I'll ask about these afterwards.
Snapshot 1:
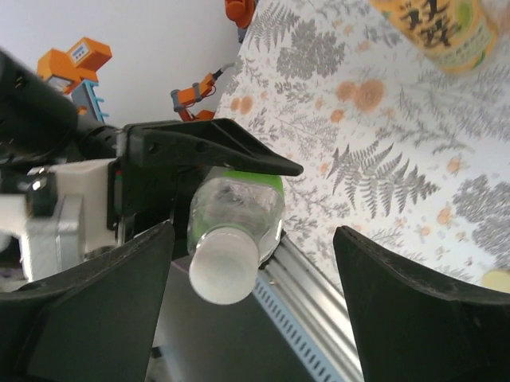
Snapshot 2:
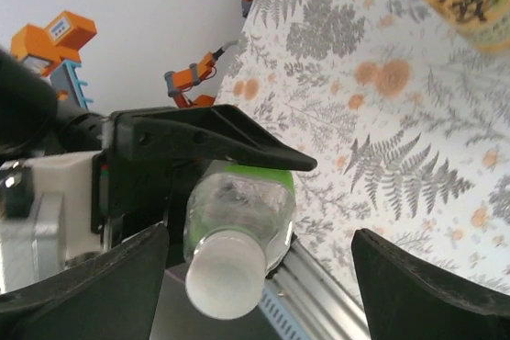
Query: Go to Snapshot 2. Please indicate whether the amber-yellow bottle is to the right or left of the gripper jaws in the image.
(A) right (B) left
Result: (A)
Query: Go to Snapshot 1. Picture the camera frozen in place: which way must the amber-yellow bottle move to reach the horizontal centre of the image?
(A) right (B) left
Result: (B)
